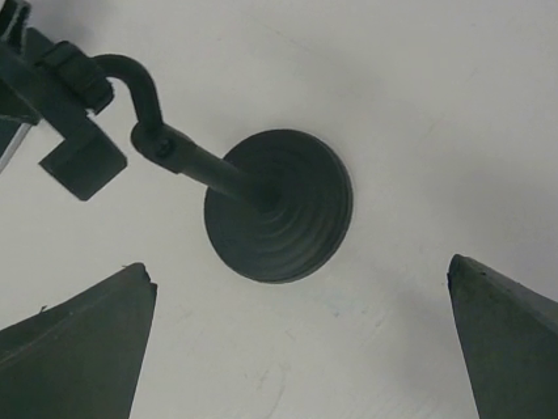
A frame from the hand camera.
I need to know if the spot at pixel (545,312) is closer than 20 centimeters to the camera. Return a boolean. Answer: true
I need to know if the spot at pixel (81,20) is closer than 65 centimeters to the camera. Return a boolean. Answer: true
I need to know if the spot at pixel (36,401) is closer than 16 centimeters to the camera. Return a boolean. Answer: true
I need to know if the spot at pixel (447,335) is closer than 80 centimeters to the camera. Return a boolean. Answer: true
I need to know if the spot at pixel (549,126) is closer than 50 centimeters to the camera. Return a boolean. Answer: true
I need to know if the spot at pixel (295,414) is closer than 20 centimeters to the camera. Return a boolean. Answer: false
